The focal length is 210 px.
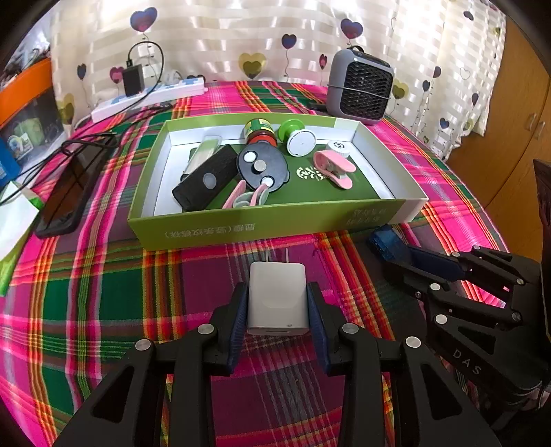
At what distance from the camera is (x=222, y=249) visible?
14.3 cm

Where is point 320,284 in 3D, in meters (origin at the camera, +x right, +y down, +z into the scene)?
(0.031, 0.034, 0.137)

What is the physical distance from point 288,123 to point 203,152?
0.10 metres

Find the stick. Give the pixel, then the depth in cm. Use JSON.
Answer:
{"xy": [387, 244], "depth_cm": 14.5}

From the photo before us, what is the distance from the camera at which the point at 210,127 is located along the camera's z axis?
0.20 metres

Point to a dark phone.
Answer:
[69, 189]

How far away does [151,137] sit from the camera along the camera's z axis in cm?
22.4

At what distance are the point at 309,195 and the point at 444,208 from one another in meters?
0.19

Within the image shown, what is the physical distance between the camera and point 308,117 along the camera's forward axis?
220 mm

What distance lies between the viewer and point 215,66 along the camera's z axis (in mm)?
372

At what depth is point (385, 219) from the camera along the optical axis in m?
0.17

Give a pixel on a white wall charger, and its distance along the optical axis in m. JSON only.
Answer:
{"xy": [277, 296], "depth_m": 0.109}

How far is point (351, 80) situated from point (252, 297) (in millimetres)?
331

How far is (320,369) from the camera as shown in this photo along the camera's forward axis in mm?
103

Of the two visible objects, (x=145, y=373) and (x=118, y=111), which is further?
(x=118, y=111)

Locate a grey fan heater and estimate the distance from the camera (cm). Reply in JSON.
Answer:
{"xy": [360, 89], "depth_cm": 26.3}

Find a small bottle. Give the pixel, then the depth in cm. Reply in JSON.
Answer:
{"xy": [260, 132], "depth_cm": 18.4}

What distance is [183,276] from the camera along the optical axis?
12.8cm

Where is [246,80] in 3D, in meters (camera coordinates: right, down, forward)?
(-0.071, -0.383, 0.426)

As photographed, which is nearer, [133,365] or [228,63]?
[133,365]

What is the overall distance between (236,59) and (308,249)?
494mm

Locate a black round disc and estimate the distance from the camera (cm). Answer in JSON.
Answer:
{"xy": [263, 165], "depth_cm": 16.2}

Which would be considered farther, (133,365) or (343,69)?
(343,69)
